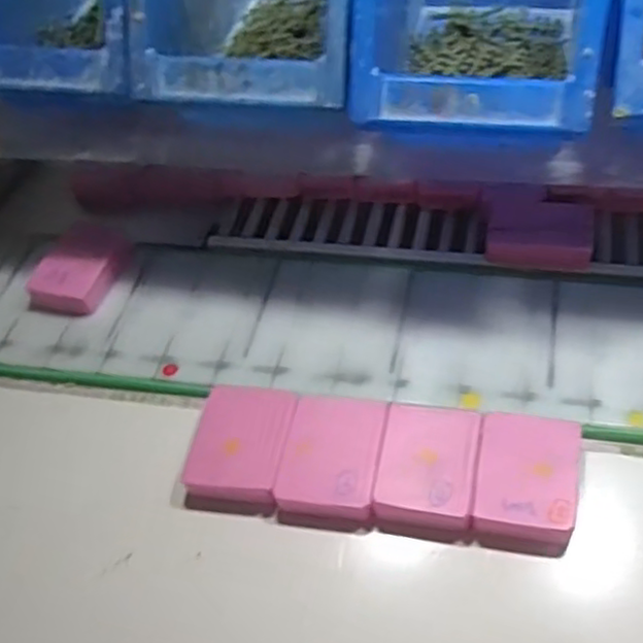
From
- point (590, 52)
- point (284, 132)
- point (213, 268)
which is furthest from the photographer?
point (213, 268)

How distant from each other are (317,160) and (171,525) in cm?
22.4

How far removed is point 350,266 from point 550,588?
0.817ft

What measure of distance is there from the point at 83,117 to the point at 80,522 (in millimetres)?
241

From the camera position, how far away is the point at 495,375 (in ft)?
1.384

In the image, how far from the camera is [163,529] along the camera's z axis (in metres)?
0.395

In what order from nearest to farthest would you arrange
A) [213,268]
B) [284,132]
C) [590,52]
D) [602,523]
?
[590,52] → [602,523] → [284,132] → [213,268]

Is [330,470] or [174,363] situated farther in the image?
[174,363]

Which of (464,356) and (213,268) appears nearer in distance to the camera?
(464,356)

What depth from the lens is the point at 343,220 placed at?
545 millimetres

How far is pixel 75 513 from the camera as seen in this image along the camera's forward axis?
402mm

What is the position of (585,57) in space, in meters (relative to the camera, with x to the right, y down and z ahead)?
(0.128, -0.126, 0.349)

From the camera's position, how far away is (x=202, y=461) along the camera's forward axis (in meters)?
0.403

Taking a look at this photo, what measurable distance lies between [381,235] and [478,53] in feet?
0.464

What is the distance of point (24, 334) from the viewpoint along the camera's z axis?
1.639ft

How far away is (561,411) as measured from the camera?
15.63 inches

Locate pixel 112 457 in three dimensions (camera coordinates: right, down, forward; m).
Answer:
(-0.122, 0.080, 0.425)

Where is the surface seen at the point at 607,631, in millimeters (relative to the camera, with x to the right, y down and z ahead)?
(159, 172, 369)

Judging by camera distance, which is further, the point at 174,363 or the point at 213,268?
the point at 213,268

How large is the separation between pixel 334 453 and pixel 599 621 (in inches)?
6.90

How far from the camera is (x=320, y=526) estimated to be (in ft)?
1.261

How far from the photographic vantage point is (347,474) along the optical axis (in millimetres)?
382

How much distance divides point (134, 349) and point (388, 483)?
0.650 ft
